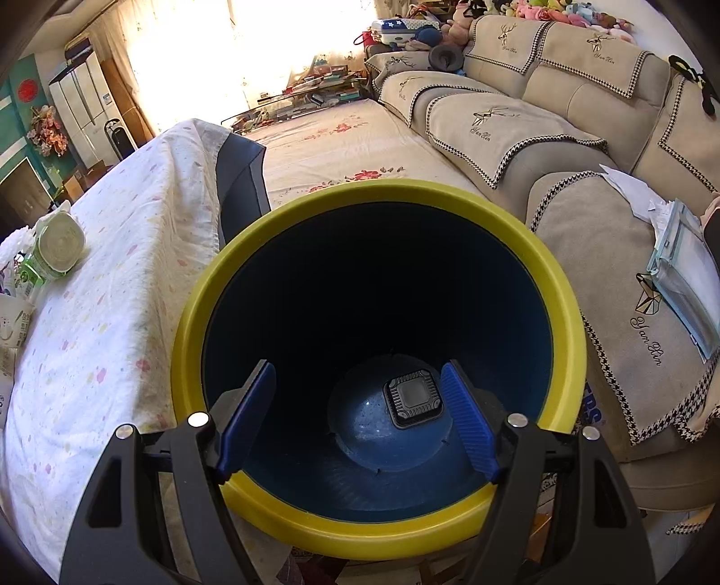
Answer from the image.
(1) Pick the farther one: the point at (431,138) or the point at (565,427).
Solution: the point at (431,138)
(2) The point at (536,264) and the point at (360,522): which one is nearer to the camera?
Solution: the point at (360,522)
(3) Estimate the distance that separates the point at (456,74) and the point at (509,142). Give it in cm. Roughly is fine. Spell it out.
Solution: one hundred eight centimetres
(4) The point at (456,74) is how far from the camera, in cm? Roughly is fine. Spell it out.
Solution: one hundred twenty-one centimetres
